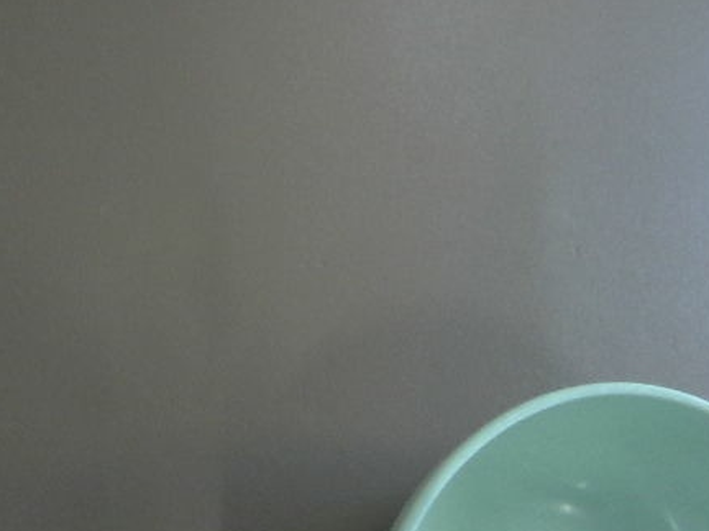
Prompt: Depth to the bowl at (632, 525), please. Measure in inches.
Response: approx. 8.7 in

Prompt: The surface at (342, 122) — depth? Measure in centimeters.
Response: approx. 24.8 cm

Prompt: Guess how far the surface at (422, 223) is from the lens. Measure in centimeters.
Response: approx. 24.8 cm

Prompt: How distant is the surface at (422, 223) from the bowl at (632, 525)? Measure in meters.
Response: approx. 0.107 m

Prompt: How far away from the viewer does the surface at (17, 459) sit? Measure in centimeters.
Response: approx. 20.4 cm

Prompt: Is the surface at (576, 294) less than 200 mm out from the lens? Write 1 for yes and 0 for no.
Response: 0

